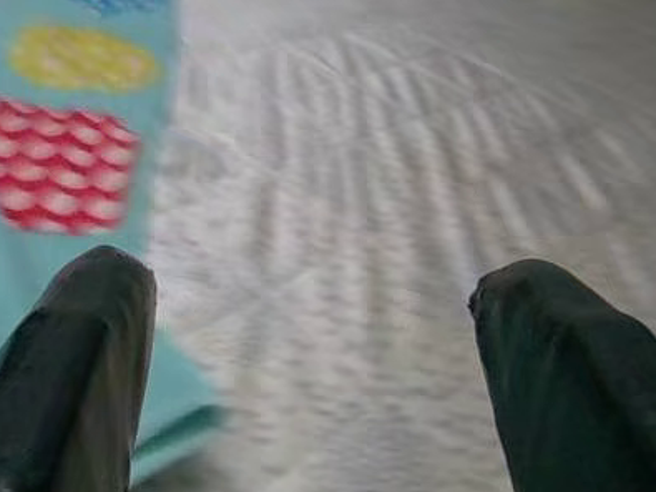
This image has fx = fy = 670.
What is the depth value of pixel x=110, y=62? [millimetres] 601 mm.
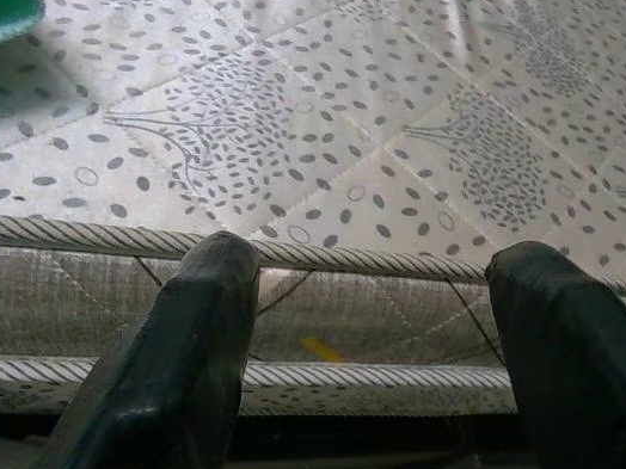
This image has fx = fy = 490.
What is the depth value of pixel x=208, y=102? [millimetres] 266 mm.
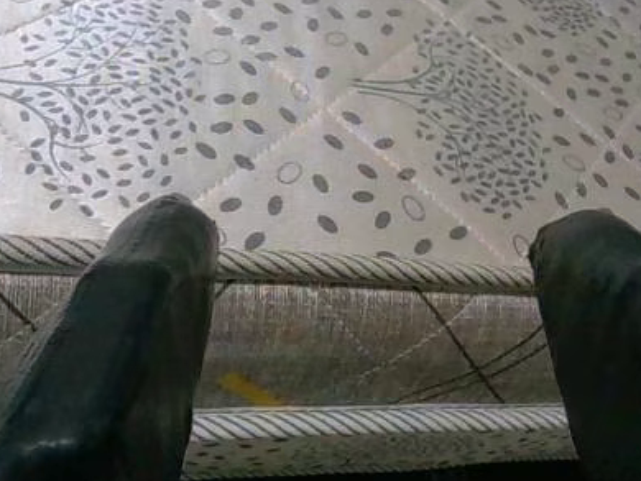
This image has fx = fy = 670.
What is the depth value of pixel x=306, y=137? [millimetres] 272 mm.
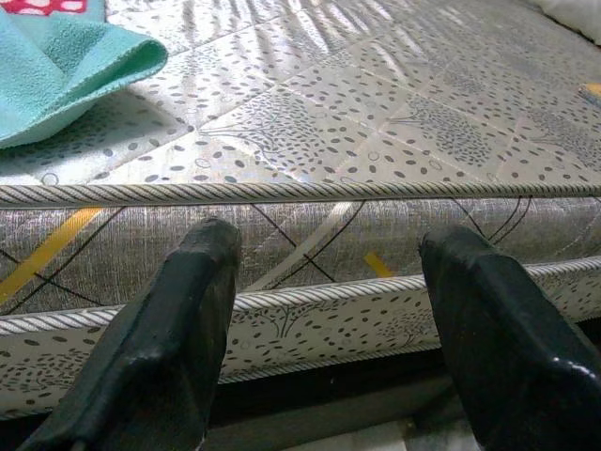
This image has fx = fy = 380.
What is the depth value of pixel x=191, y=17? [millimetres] 426 mm.
